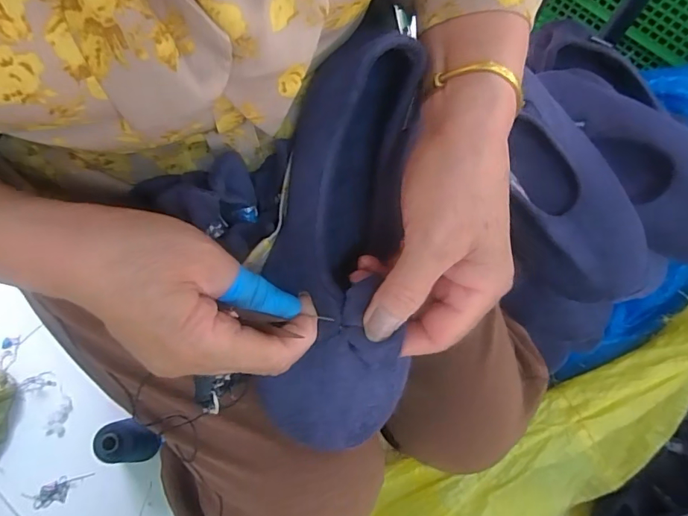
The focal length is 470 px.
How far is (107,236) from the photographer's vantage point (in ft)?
0.671

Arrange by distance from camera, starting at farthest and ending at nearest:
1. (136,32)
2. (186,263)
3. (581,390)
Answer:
1. (581,390)
2. (186,263)
3. (136,32)

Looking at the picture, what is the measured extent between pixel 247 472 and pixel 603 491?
0.608 m

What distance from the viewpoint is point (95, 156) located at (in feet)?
0.920

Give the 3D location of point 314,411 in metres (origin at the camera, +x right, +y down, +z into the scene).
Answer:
(-0.016, 0.085, 0.258)

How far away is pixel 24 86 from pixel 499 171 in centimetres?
20.5

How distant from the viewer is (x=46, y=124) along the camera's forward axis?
205mm

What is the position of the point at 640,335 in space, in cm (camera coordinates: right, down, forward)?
(39.6, 10.3, 62.7)

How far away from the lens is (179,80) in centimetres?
19.7

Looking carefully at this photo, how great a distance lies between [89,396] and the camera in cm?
73.5

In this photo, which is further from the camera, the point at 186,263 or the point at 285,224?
the point at 285,224

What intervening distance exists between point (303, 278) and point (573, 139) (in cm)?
34.4

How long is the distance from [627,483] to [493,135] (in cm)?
66.1

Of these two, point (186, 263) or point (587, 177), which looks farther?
point (587, 177)

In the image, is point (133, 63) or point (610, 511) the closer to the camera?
point (133, 63)

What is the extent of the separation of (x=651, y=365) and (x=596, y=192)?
0.902ft

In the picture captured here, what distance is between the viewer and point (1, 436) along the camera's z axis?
707 millimetres

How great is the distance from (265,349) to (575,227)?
1.138ft

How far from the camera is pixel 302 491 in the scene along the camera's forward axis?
265 mm

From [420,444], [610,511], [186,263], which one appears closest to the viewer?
[186,263]

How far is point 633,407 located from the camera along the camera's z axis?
570 mm

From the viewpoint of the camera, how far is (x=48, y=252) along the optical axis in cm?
20.8

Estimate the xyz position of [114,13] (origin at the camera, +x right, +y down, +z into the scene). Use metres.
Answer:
(-0.085, -0.090, 0.173)
